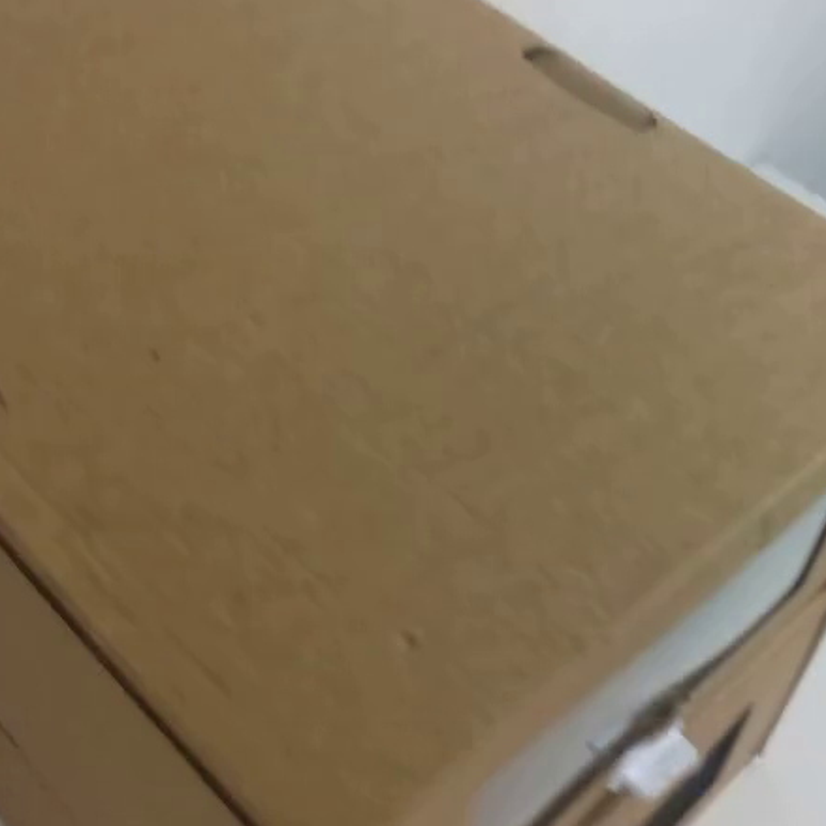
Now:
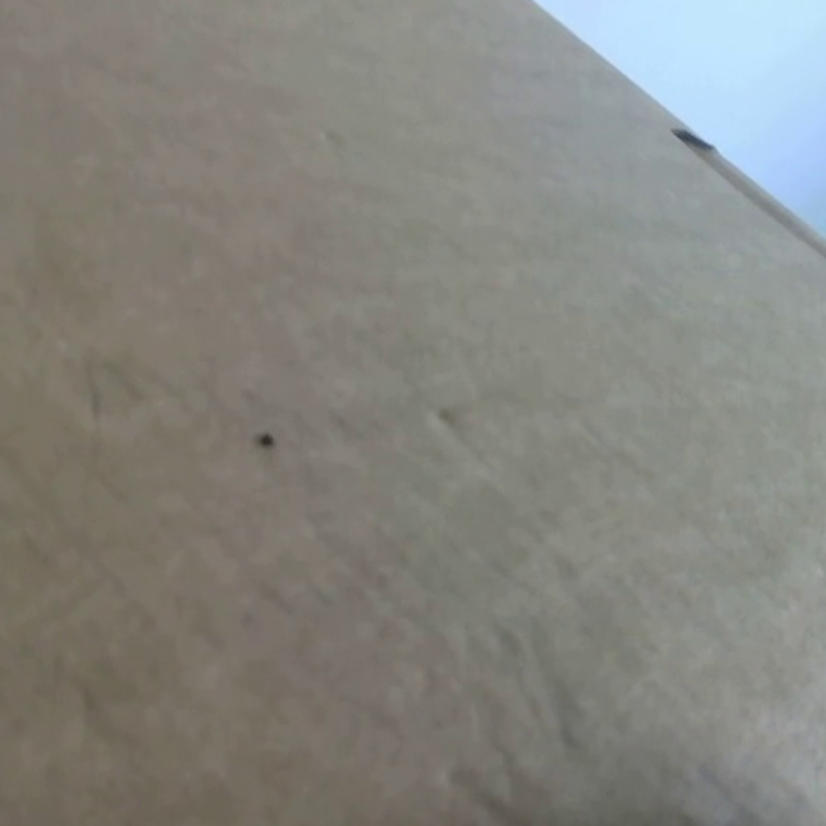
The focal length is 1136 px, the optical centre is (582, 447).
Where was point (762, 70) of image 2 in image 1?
out of view
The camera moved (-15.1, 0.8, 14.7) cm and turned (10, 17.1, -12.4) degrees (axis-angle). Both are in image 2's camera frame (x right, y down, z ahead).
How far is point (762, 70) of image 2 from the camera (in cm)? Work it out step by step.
Same point in image 1: out of view, so can't triangulate
Estimated depth ≈ 74.2 cm
